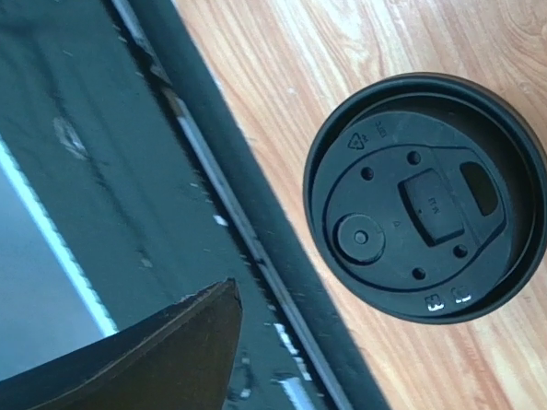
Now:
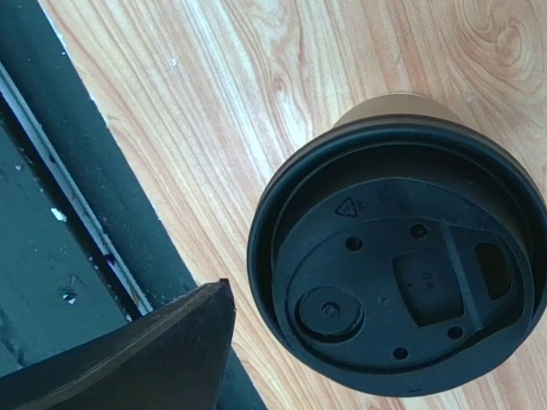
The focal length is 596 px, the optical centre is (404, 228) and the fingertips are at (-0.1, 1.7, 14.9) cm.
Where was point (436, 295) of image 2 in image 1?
[442, 219]
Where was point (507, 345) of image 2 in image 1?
[508, 262]
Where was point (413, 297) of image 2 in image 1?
[423, 221]
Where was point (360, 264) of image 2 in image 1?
[375, 192]
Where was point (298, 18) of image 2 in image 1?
[376, 42]
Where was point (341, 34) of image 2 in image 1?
[410, 49]
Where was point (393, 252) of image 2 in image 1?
[397, 178]
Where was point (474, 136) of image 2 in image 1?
[479, 90]
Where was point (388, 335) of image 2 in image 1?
[406, 257]
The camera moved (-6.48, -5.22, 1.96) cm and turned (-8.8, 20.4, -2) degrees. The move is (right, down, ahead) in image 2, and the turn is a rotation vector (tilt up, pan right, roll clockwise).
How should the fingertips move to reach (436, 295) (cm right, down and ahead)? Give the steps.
In image 1: (442, 219)
Lens distortion: small
With the camera's turn undone = (442, 219) rotated by (8.8, -20.4, 2) degrees = (225, 121)
Disparity in x = 225 - 436 = -211 px
Pixels from centre = 225 - 404 = -179 px
Depth = (focal length * move right - pixels from centre * move ahead) / disparity = (596 * (-6.48) - (-179) * 1.96) / (-211) = (-3862.08 - (-350.84)) / (-211) = -3511.24 / (-211) = 16.6 cm
Right of the camera = (x - centre x) * depth / focal length = (436 - 404) * 16.6 / 596 = 0.9 cm
Down from the camera = (y - centre y) * depth / focal length = (295 - 228) * 16.6 / 596 = 1.9 cm
Offset = (right, down, depth) - fingertips = (0.9, 1.9, 16.6) - (-0.1, 1.7, 14.9) = (1.0, 0.2, 1.7) cm
If I closed now, would that point be between the fingertips? maybe
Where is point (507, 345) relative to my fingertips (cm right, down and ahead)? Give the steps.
In image 1: (508, 262)
Lens distortion: small
With the camera's turn undone = (508, 262) rotated by (8.8, -20.4, 2) degrees = (293, 169)
Disparity in x = 293 - 507 = -214 px
Pixels from centre = 293 - 404 = -111 px
Depth = (focal length * move right - pixels from centre * move ahead) / disparity = (596 * (-6.48) - (-111) * 1.96) / (-214) = (-3862.08 - (-217.56)) / (-214) = -3644.52 / (-214) = 17.0 cm
Right of the camera = (x - centre x) * depth / focal length = (507 - 404) * 17.0 / 596 = 2.9 cm
Down from the camera = (y - centre y) * depth / focal length = (345 - 228) * 17.0 / 596 = 3.3 cm
Offset = (right, down, depth) - fingertips = (2.9, 3.3, 17.0) - (-0.1, 1.7, 14.9) = (3.0, 1.6, 2.1) cm
If I closed now, would that point be between the fingertips? no
